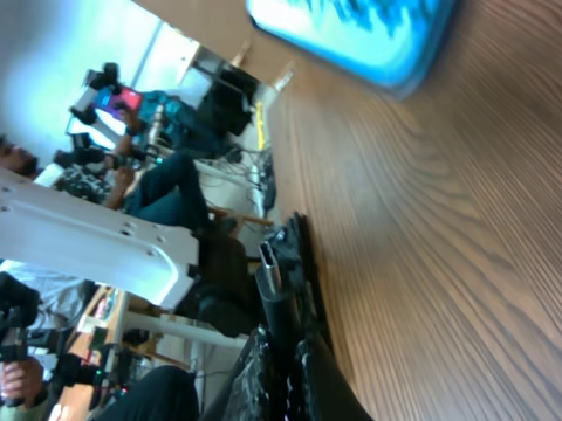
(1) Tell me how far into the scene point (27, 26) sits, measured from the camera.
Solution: 345.0 cm
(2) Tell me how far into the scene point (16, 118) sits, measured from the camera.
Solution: 375.6 cm
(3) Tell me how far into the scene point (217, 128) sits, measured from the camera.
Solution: 372.5 cm
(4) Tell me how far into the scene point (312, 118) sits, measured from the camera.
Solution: 66.6 cm
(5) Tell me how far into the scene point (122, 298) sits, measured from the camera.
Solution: 158.4 cm
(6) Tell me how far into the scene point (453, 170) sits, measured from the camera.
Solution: 35.4 cm
